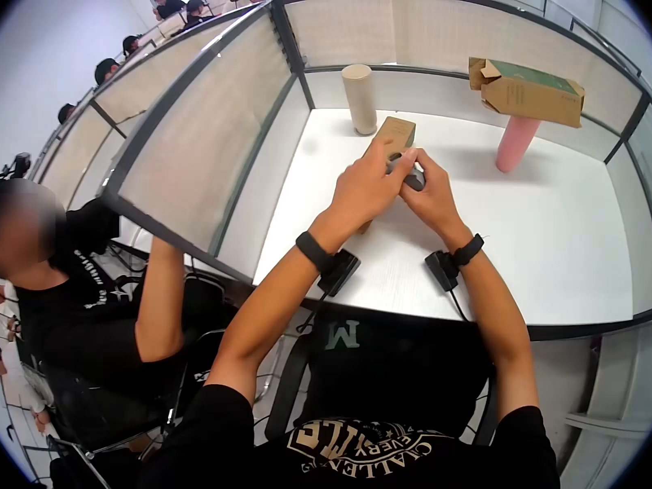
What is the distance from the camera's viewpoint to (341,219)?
31.5 centimetres

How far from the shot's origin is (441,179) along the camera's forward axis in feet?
1.128

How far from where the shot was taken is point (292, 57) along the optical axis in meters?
0.453

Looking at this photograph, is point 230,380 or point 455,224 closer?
point 230,380

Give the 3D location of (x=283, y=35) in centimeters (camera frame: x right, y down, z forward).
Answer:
(-9.1, -45.0, 39.7)

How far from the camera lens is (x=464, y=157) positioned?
1.537ft

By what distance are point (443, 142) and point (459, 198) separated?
137 millimetres

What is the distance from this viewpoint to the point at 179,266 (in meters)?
0.327

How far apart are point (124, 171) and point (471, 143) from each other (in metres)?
0.635

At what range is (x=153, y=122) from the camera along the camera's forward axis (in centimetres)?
19.9

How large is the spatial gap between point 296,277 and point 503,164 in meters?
0.492

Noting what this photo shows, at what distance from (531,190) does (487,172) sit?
0.399 ft

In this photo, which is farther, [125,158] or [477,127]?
[477,127]

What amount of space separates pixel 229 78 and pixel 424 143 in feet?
1.365

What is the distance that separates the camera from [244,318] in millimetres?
307

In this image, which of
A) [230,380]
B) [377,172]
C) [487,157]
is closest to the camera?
[230,380]

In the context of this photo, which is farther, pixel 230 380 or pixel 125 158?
pixel 230 380

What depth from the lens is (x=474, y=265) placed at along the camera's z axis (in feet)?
1.089

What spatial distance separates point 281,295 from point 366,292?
0.553 ft

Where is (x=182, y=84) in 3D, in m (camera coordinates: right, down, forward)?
(-0.170, -0.187, 0.216)

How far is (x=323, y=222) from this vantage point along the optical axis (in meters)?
0.328

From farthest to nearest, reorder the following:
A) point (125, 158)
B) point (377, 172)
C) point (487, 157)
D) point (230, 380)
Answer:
point (487, 157), point (377, 172), point (230, 380), point (125, 158)

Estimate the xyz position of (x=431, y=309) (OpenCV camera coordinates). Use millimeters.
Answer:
(180, 114, 395)
